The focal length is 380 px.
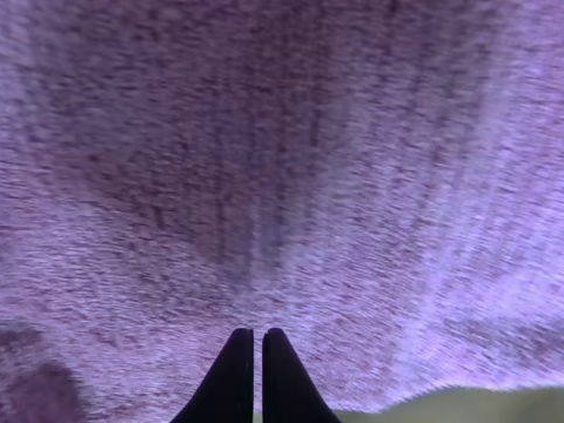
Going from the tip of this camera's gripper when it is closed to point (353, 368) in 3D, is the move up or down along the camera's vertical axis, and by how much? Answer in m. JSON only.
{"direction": "down", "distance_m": 0.019}

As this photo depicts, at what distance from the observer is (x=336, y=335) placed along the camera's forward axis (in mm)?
121

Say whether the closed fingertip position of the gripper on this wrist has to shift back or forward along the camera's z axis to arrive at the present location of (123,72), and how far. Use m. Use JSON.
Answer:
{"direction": "back", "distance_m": 0.018}

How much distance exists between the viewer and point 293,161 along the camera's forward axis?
0.310 feet

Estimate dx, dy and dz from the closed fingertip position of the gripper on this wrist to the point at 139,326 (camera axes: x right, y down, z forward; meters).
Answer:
(-0.032, -0.002, 0.008)

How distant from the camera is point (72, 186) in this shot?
0.276 ft

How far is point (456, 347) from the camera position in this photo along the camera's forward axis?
5.35 inches

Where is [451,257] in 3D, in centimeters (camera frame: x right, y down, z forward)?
(5.0, 1.4, 11.7)

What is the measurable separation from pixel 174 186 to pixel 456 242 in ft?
0.268

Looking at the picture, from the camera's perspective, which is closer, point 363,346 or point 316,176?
point 316,176

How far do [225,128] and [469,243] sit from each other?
0.259 ft

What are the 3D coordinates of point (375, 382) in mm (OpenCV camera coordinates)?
(33, 60, 136)

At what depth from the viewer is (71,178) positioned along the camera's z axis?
83mm

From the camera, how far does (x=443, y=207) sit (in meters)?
0.108

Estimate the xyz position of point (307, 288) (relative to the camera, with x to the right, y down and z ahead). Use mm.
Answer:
(7, 22, 111)

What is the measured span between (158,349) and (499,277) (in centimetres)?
10.7

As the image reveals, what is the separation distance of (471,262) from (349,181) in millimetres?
50

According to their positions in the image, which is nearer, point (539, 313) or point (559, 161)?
point (559, 161)

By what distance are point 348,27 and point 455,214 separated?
0.194 ft

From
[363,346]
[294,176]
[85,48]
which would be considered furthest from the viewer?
[363,346]

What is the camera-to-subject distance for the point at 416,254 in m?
0.113

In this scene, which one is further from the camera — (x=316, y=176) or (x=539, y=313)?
(x=539, y=313)

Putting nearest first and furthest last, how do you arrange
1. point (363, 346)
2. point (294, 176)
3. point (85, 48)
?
point (85, 48), point (294, 176), point (363, 346)

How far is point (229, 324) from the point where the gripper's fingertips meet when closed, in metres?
0.018

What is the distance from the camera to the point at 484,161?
103mm

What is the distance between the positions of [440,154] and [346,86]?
32mm

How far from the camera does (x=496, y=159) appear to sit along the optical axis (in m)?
0.103
